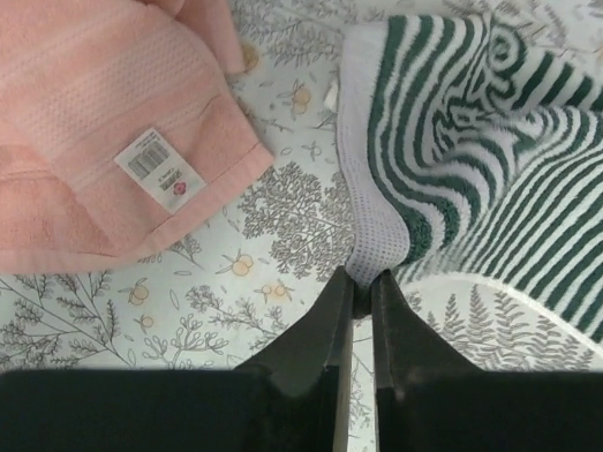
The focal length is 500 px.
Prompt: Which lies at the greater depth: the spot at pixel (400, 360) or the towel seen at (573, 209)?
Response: towel seen at (573, 209)

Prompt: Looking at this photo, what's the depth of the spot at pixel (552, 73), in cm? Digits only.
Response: 32

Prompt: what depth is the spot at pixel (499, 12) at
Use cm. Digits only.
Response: 32

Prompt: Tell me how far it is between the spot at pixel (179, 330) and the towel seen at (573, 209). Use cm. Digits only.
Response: 29

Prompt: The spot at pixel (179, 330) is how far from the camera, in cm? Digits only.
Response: 35

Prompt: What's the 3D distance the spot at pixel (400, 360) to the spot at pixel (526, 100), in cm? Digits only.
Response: 31

